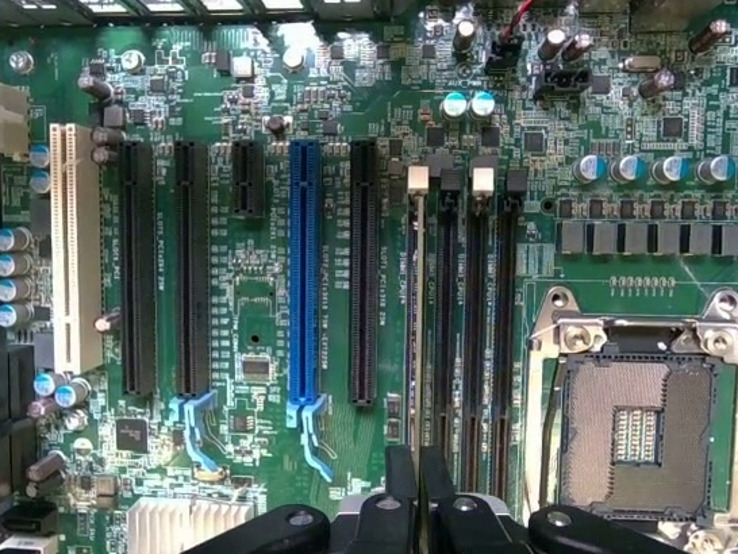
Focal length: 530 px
Camera distance of point column 407, row 106, in cm? The camera is separated from point column 407, row 106 by 18.4 cm.
Tell me the distance between point column 196, row 268 and point column 54, row 341. Give it in cm. A straight line from point column 196, row 268 to point column 54, row 341 would be 5.4 cm long.
Camera-to-point column 54, row 341 range, in cm? Point column 54, row 341 sits 18.4 cm from the camera.
Find the distance between point column 508, row 297 and point column 22, row 427. Give it in cm. The distance separating point column 508, row 297 and point column 22, row 427 is roughly 18.0 cm.
How far does point column 398, row 226 lie from the point of view of this shot, in cm? The camera's distance to point column 398, row 226 comes out to 18.7 cm.
the depth at point column 70, row 276, in cm? From where the picture was taken, point column 70, row 276 is about 18.4 cm away.
